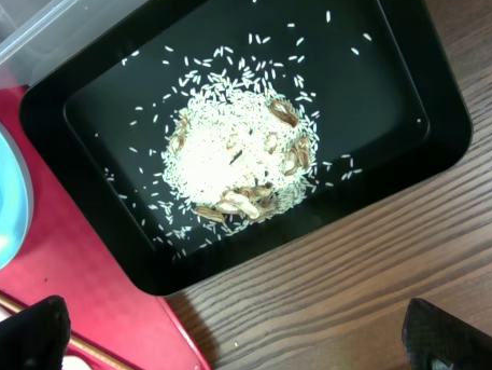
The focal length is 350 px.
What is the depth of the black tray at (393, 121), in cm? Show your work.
Actual size ≈ 27.1 cm
Opposite edges: (66, 188), (432, 25)
Apparent size = √((432 - 66)² + (188 - 25)²) = 401 px
Depth = focal length · actual size / apparent size = 350 · 27.1 / 401 = 23.7 cm
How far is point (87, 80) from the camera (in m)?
0.271
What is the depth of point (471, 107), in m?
0.251
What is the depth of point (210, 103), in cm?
26.7
